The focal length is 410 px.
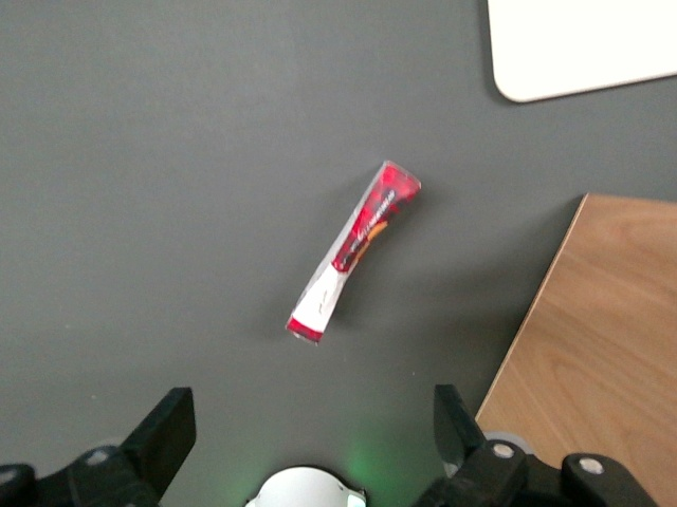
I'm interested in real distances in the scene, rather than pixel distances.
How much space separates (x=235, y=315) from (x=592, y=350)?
42.3cm

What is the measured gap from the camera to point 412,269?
53.5 centimetres

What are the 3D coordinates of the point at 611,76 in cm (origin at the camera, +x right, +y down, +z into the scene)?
(30.9, -20.9, 46.7)

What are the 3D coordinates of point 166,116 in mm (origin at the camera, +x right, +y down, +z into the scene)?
(-213, -173, 497)

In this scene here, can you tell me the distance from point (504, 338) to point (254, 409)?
36.7 cm

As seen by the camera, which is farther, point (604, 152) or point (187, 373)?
point (187, 373)

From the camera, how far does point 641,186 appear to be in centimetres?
49.9

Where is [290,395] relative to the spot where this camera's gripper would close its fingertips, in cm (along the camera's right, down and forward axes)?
(-6.1, 14.4, 42.5)

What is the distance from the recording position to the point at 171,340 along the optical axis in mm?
573

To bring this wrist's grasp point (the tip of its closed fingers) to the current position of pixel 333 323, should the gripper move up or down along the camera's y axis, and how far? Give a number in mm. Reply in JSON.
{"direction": "down", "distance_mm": 36}

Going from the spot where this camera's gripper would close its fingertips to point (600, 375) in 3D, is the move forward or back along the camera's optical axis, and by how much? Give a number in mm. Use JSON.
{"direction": "forward", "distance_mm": 218}

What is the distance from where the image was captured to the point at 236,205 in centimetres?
52.1

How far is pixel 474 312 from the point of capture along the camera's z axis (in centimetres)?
54.6

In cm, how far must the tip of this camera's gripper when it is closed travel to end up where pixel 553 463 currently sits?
35.9

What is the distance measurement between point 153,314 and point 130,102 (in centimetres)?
27.4

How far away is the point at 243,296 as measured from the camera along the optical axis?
0.552 metres

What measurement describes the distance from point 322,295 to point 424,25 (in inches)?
12.82

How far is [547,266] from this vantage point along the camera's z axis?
0.528 m

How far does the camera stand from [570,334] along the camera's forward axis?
1.440ft

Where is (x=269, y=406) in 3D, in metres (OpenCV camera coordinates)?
(-0.105, 0.214, 0.594)

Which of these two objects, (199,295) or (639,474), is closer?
(639,474)

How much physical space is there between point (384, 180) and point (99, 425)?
0.561m

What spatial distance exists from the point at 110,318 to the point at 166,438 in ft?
1.695

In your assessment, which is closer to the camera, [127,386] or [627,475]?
[627,475]

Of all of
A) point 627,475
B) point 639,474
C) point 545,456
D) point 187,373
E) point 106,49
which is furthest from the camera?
point 187,373

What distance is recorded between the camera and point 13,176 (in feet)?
1.707

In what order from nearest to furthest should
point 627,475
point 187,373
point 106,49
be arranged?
point 627,475 → point 106,49 → point 187,373
